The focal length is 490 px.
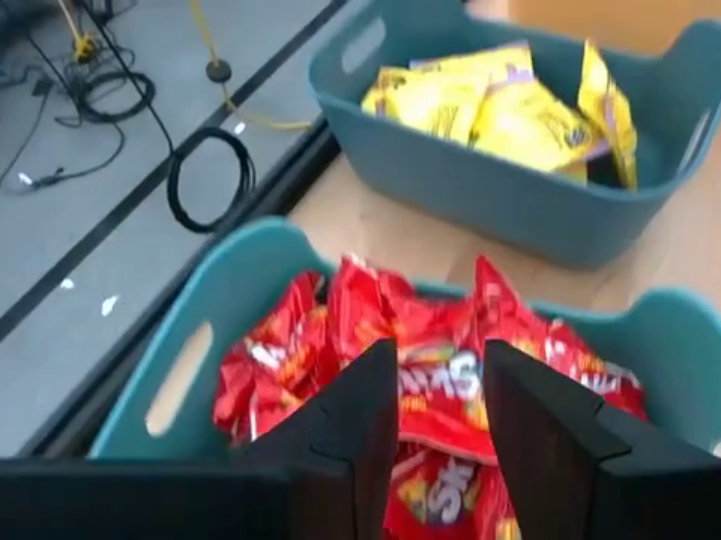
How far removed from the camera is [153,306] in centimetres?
28.1

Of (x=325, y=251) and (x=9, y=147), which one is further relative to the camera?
(x=9, y=147)

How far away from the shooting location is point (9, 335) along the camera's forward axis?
1.367m

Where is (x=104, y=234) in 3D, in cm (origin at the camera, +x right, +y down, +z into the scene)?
(-75.2, -10.4, 150.6)

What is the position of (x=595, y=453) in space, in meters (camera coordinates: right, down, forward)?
(0.029, 0.023, 0.057)

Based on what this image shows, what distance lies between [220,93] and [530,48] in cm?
166.6

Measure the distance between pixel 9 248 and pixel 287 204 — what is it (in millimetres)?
1584

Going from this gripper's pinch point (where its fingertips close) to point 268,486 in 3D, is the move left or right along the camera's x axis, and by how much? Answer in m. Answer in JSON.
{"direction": "left", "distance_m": 0.027}

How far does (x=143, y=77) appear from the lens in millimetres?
1926

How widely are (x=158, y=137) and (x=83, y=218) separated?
36.6cm

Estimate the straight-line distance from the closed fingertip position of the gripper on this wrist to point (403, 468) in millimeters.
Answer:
63

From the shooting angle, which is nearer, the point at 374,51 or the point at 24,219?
the point at 374,51

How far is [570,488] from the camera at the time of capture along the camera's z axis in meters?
0.062

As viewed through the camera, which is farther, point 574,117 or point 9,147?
point 9,147

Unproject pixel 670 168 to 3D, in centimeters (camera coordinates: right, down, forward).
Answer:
(17.7, -5.8, 26.1)

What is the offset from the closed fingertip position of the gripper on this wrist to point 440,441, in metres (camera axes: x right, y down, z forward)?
(0.004, 0.031, 0.035)

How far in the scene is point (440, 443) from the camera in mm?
143

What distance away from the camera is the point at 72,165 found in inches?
67.29

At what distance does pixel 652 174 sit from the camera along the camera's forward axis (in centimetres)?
27.9

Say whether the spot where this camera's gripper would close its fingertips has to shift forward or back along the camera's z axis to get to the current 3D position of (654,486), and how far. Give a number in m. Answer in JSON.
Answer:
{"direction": "back", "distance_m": 0.063}

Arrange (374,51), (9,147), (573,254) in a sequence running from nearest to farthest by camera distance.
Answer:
(573,254)
(374,51)
(9,147)

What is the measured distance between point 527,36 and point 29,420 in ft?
4.495

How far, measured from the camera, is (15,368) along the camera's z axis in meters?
1.307

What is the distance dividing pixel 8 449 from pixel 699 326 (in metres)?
1.439

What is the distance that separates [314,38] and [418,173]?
182.5 cm

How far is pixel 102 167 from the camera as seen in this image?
5.504 feet

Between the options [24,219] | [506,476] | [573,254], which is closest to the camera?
[506,476]
